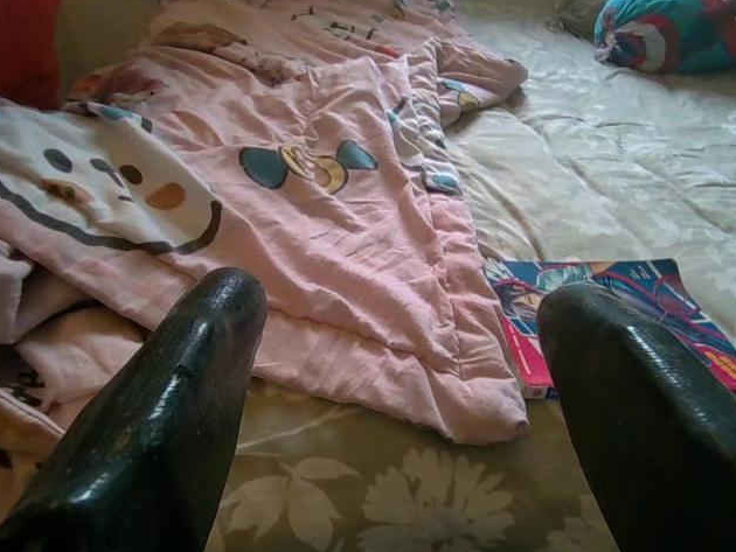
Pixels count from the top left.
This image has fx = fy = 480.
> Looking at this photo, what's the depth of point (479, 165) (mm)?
619 mm
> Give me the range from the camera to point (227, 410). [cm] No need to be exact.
8 cm
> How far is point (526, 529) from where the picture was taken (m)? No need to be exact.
0.32 m
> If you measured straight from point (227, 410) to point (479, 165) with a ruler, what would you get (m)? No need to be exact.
0.59 m
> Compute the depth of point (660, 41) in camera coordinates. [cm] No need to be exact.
99 cm
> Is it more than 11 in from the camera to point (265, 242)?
Yes
